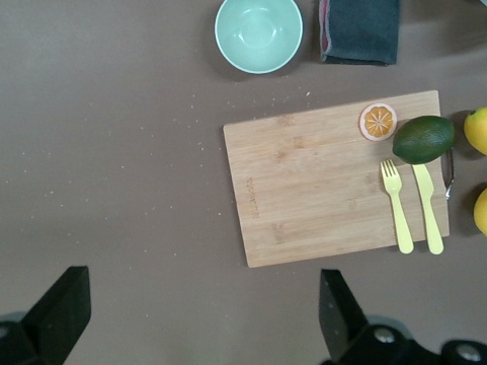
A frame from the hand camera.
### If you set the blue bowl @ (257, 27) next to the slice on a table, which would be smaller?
slice

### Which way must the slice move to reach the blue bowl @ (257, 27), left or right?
left

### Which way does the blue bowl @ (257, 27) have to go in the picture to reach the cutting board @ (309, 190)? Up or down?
down

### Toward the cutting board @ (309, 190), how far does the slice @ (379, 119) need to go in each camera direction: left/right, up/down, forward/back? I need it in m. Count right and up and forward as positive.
[-0.101, -0.110, 0.025]

